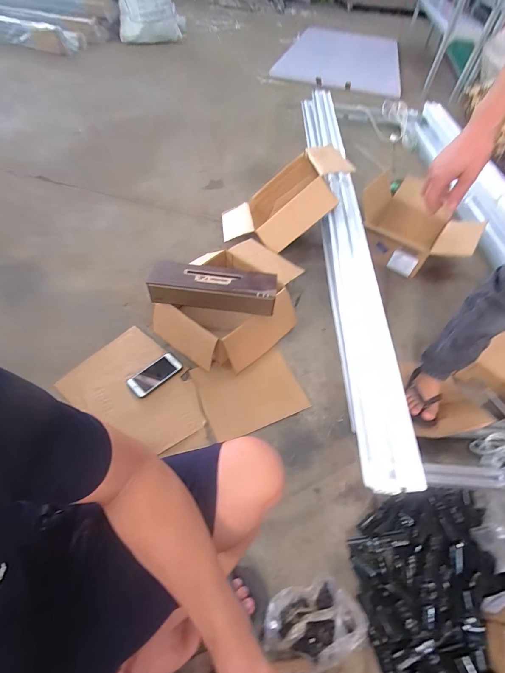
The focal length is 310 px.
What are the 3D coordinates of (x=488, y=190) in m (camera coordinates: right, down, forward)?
(1.089, -0.673, 1.424)

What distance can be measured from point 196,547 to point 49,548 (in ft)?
0.798

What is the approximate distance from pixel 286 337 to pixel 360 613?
2.367 feet

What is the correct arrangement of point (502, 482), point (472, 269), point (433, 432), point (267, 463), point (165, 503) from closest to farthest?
point (165, 503)
point (267, 463)
point (502, 482)
point (433, 432)
point (472, 269)

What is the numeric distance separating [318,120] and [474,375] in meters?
2.198

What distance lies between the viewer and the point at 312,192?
3.739ft

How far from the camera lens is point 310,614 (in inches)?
25.19

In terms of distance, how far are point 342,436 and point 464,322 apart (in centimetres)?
43.1

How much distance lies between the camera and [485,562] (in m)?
0.678

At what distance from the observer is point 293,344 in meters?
1.069

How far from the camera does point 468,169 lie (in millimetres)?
506

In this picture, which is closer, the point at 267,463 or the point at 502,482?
the point at 267,463

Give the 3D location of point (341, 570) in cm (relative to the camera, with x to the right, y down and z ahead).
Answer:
(19.9, 51.9, 68.6)

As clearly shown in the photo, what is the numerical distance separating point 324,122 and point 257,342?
215.3 cm

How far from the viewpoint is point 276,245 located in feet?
3.878

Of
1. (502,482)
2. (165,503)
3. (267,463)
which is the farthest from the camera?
(502,482)

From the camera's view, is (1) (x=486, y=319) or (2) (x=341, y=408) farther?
(2) (x=341, y=408)

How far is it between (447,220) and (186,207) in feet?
4.099

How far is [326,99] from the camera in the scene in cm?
220.3

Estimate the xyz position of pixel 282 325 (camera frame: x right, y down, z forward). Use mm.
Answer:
(97, -37, 1005)

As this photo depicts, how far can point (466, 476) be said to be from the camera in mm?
692

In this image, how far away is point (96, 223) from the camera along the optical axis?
5.480 ft

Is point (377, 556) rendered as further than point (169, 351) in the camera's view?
No
